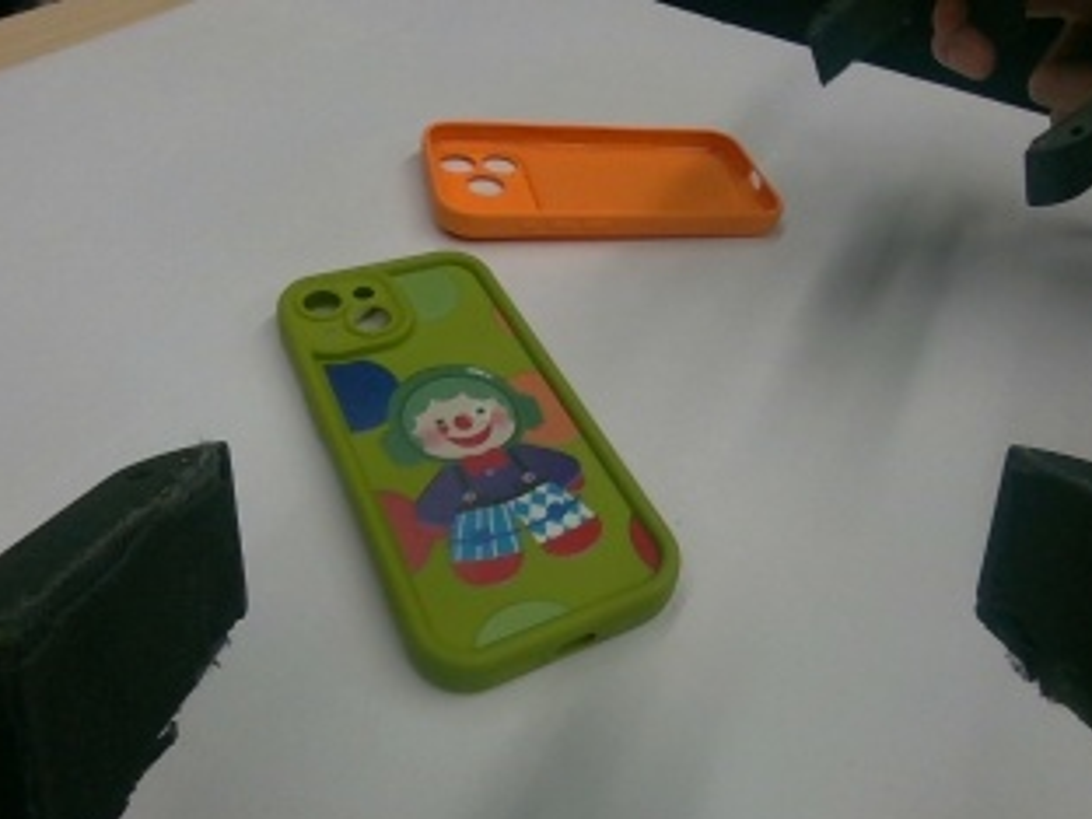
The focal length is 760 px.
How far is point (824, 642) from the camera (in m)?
0.205
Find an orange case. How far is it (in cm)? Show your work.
Position in the image: (530, 183)
Edge pixels: (432, 180), (764, 180)
Span in the image = 764 - 432 = 332 px
Actual span ≈ 15.2 cm
Distance = focal length * actual span / span in the image = 760 * 15.2 / 332 = 34.8 cm
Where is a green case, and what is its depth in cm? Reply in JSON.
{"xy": [519, 537], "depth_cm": 20.1}
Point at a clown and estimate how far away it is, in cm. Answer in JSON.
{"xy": [502, 488], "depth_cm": 21.1}
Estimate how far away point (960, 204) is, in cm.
37.3
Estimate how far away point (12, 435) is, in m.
0.216
